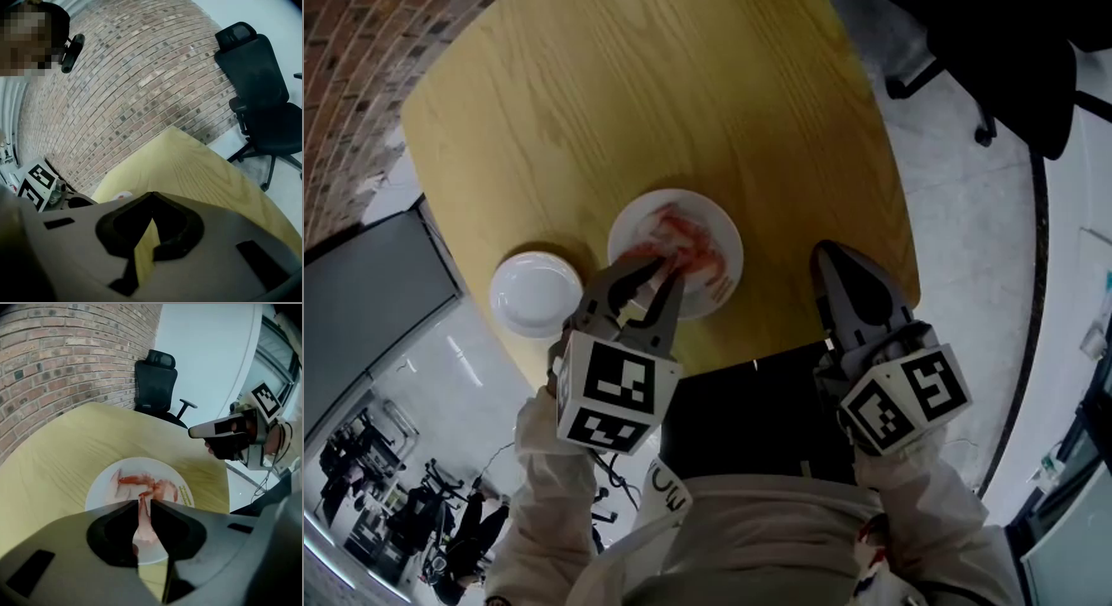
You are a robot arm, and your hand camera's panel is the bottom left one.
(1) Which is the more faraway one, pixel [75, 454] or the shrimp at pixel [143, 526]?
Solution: Pixel [75, 454] is more distant.
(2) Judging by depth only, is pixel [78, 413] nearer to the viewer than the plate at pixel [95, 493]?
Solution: nope
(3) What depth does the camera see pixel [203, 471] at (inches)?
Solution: 7 inches, roughly.
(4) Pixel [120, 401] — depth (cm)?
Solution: About 78 centimeters from the camera.
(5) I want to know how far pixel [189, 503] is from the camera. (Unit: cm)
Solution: It's 12 centimeters away.
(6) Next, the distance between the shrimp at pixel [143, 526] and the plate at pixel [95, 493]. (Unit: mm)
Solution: Estimated: 85 millimeters.
